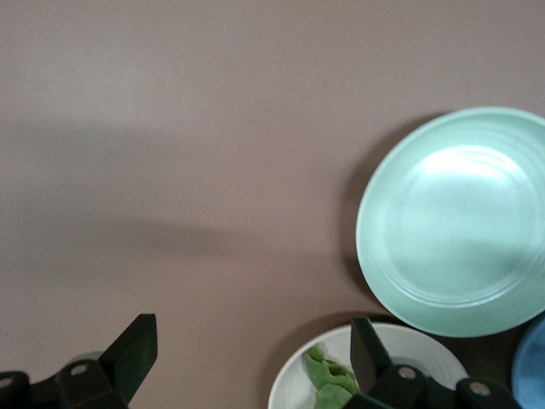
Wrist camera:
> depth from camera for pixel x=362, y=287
31.7 cm
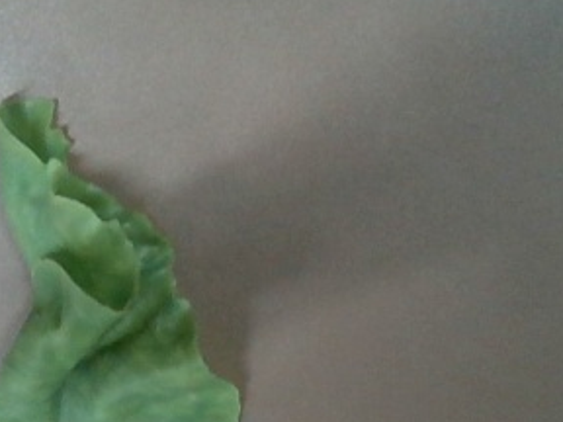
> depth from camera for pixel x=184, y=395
22.2 cm
